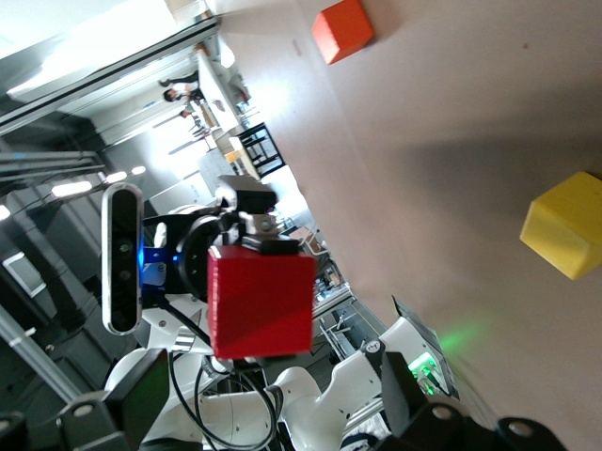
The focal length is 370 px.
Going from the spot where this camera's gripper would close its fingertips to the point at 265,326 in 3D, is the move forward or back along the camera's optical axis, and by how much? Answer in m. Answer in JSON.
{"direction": "forward", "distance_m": 0.052}

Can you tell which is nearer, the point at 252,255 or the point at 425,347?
the point at 252,255

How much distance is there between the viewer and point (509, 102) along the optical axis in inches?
11.76

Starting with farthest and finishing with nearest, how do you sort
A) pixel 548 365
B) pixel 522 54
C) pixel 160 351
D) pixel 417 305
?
pixel 417 305 > pixel 548 365 > pixel 522 54 > pixel 160 351

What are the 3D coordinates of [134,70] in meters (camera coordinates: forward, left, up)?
(1.220, 0.573, 0.528)

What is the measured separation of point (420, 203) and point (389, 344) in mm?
477

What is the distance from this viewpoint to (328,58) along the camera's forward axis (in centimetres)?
45.5

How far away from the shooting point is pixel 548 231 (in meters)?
0.26

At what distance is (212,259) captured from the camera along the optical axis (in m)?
0.21

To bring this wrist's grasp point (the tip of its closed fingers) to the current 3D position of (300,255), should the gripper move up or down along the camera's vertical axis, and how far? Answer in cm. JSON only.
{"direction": "up", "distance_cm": 4.3}

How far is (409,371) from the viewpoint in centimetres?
12.9

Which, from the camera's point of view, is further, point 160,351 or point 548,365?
point 548,365

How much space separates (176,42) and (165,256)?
45.58 inches

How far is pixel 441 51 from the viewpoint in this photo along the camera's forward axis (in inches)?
13.37

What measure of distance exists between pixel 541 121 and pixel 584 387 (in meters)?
0.31

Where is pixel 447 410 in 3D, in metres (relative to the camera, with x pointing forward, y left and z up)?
(0.104, -0.041, -0.053)

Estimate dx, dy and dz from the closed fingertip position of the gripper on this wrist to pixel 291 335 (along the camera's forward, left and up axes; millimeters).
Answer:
(57, -3, -6)

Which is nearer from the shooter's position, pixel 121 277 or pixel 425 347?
pixel 121 277

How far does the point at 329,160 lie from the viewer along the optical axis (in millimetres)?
855

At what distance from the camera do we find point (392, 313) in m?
1.06

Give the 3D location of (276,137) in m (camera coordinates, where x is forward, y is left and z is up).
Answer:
(1.329, 0.100, 0.327)

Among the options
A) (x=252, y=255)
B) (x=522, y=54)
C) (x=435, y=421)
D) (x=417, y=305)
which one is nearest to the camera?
(x=435, y=421)

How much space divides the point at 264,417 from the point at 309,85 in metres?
0.73

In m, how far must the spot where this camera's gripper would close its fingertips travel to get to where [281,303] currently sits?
0.05

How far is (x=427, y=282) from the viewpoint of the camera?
2.214 feet

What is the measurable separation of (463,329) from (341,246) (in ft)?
2.03

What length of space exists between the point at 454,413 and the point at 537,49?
263mm
